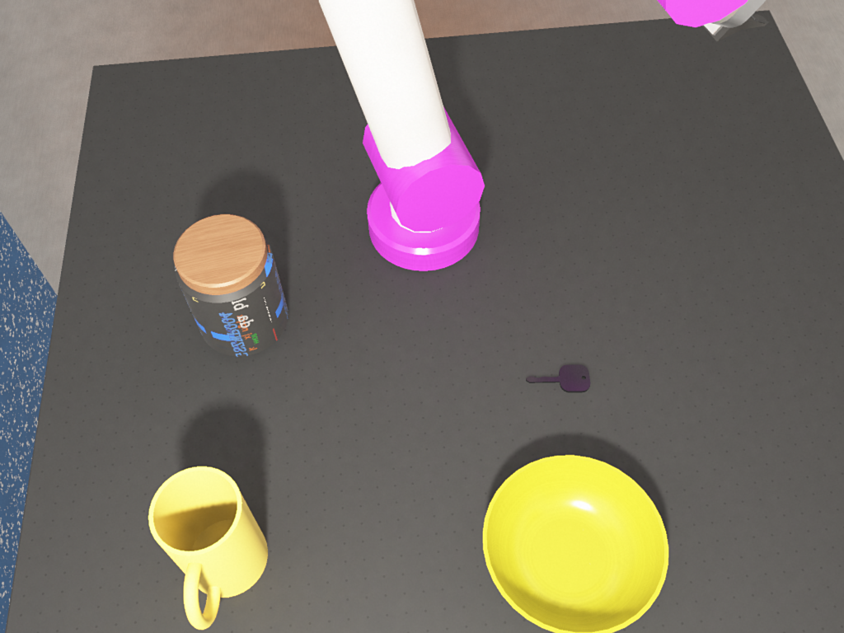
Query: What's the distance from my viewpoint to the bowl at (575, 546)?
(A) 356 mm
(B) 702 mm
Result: (B)
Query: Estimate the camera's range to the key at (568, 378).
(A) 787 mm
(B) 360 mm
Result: (A)
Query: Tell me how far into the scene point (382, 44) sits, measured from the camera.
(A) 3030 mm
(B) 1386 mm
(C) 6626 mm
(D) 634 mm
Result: (D)
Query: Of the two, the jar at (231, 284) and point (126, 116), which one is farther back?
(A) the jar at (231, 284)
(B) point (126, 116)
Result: (B)
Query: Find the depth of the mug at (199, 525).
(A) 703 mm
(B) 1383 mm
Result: (A)
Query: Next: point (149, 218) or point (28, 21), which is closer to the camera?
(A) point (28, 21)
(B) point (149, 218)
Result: (B)
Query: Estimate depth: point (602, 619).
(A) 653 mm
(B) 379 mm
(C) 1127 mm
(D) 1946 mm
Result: (A)
